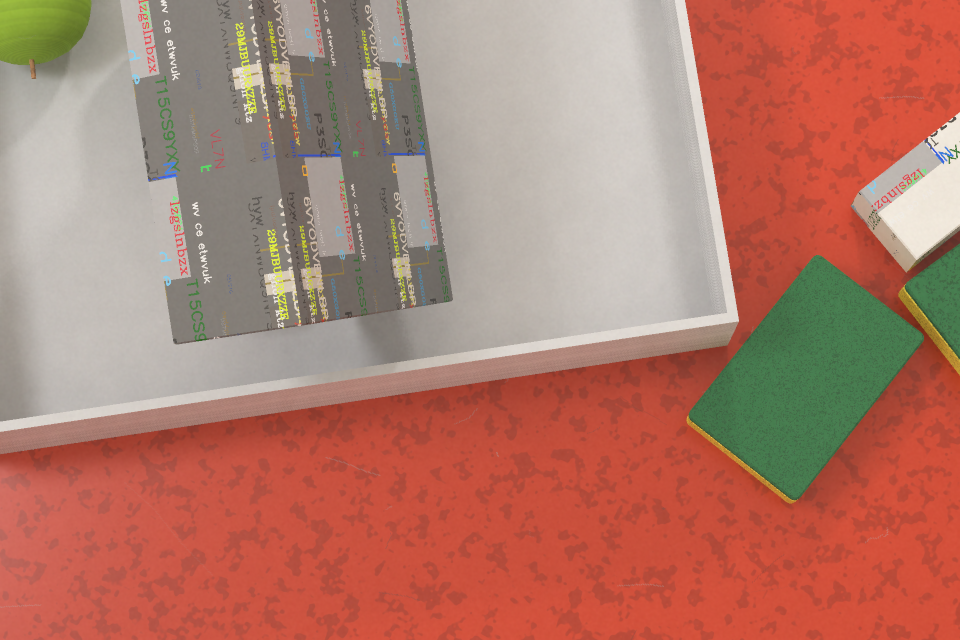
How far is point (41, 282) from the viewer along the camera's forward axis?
118.3 cm

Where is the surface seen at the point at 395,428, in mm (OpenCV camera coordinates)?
(-44, 57, 1167)

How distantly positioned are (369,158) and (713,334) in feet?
0.65

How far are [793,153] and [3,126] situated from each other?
1.386 feet

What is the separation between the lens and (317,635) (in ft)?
3.77

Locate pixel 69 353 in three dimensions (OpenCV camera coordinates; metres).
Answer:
(-0.216, 0.018, 1.176)

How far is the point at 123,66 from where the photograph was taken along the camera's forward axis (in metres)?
1.20

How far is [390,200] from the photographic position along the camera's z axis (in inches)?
42.59

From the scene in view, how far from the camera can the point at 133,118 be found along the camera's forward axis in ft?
3.93

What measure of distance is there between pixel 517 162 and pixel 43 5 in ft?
0.85

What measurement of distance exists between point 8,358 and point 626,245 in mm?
331

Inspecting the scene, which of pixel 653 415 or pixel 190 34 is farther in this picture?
pixel 653 415

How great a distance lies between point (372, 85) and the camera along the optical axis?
108.1 cm

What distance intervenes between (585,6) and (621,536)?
28.4 cm

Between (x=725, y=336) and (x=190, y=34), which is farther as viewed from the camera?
(x=725, y=336)

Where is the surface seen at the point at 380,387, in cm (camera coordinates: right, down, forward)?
(-5.1, 3.4, 113.6)

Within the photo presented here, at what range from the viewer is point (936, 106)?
1186 mm

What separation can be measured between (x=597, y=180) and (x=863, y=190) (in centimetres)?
14.0

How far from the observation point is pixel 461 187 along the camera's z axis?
1.18 meters

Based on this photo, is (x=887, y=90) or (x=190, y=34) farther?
(x=887, y=90)

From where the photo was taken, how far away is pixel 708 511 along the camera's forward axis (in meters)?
1.15
